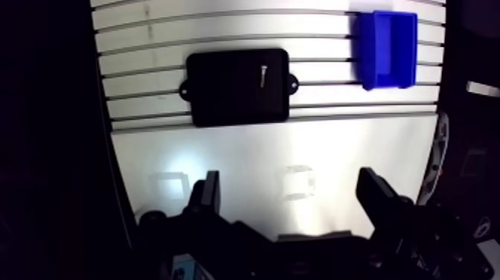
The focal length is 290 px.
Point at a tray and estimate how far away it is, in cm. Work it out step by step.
Pixel: (222, 100)
Opposite edges: (178, 91), (298, 83)
Span in the image = √((298 − 178)² + (91 − 83)²) = 120 px
Real span ≈ 24.3 cm
Distance from the camera = focal length × real span ÷ span in the image = 290 × 24.3 ÷ 120 = 58.7 cm
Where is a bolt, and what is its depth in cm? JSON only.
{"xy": [263, 73], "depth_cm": 55.1}
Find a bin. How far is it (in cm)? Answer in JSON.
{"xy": [386, 45], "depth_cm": 53.7}
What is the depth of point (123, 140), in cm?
60.4
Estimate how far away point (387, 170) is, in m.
0.664
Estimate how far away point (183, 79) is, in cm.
56.4
